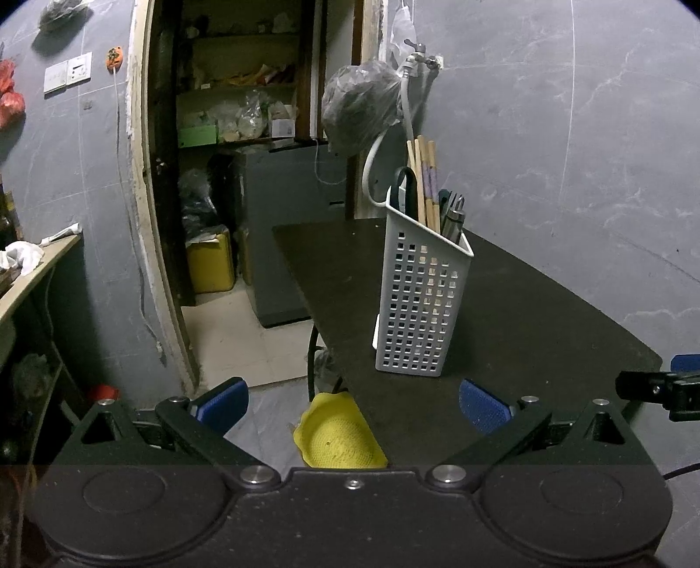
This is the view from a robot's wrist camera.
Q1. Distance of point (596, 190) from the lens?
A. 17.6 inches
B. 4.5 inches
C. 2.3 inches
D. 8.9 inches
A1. A

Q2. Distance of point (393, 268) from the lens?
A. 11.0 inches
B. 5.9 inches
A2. A

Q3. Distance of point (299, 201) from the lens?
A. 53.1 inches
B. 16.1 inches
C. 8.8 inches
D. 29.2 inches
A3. A

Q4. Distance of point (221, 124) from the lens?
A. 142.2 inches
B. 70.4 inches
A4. B

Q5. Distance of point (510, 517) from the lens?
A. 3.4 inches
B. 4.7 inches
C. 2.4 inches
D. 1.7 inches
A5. D

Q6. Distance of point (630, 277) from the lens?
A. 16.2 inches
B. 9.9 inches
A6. A

